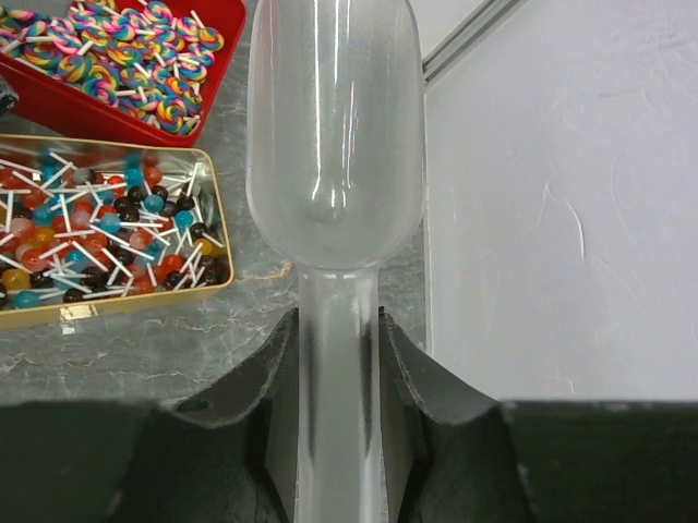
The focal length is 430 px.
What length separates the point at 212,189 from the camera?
0.379 m

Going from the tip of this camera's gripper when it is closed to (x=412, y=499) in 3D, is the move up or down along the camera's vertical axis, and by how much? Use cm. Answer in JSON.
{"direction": "down", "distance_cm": 1.7}

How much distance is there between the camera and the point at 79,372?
0.955 ft

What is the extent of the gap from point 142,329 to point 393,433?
0.941 feet

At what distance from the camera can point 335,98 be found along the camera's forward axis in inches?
4.88

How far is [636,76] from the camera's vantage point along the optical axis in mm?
398

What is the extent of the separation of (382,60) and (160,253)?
10.54 inches

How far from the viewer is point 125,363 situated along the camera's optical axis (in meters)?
0.308

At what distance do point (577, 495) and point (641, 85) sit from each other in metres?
0.479

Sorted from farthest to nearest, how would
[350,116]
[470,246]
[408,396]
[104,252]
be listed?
[470,246] → [104,252] → [350,116] → [408,396]

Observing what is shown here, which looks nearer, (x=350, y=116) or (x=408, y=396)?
(x=408, y=396)

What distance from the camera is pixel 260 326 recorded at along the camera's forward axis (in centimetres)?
37.5

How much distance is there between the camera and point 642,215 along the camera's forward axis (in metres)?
0.360

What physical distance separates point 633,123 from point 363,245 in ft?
1.270

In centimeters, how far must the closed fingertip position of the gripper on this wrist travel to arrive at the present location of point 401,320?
32.7

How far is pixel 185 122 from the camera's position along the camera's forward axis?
370mm

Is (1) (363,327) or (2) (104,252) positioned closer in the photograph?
(1) (363,327)

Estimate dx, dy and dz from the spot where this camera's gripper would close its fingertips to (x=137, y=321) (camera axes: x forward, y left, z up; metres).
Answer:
(0.172, 0.157, -0.024)

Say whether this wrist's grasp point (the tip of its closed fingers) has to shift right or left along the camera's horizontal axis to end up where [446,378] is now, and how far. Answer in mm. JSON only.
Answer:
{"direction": "right", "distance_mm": 23}

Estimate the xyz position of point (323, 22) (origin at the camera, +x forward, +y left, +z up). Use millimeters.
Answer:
(123, 7, 70)

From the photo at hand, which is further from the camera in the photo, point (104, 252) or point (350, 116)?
point (104, 252)

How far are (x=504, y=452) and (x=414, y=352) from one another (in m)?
0.069

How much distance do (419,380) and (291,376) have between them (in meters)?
0.030

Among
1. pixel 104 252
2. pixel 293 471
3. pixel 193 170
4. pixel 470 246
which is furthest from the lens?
pixel 470 246

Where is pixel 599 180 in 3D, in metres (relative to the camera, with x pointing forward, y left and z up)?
(0.401, -0.239, 0.078)

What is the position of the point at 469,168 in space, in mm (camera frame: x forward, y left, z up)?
(553, -159, 122)

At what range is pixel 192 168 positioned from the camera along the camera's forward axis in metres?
0.369
